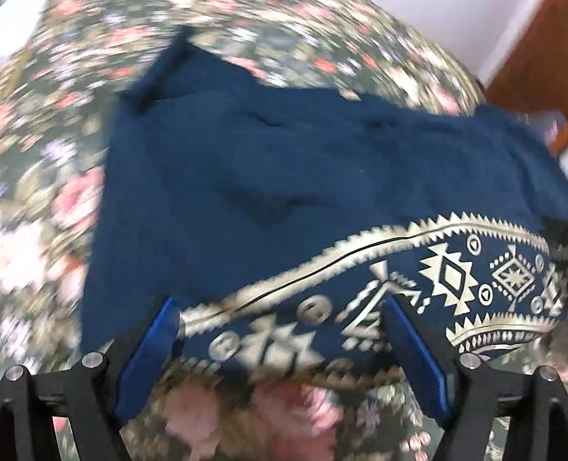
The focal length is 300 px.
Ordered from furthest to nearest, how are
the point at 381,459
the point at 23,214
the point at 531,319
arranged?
the point at 23,214, the point at 531,319, the point at 381,459

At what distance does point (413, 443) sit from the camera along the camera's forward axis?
123 millimetres

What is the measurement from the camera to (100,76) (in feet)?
0.776

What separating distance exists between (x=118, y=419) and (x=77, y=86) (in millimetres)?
311

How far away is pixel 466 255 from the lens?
14.7 centimetres

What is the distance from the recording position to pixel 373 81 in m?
0.283

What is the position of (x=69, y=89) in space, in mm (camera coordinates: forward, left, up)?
(229, 221, 143)

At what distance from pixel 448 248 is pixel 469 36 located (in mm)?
2167

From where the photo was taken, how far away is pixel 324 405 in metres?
0.139

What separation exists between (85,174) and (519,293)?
0.335 meters

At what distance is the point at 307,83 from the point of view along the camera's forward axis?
0.851ft

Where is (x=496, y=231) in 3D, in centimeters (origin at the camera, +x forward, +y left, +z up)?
(15.8, -13.4, -0.2)

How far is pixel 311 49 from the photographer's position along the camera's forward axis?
0.270 m

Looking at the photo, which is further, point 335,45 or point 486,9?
point 486,9

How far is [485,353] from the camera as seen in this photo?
12.9cm

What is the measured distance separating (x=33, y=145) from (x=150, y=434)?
255 mm

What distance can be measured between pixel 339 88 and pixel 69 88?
0.277 m

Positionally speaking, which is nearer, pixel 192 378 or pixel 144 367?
pixel 144 367

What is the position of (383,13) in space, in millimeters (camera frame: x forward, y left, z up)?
(445, -191, 409)

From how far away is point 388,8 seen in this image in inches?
49.18

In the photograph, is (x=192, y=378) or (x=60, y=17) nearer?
(x=192, y=378)

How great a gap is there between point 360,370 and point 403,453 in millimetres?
68

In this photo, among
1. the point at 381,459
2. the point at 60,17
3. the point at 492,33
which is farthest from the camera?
the point at 492,33
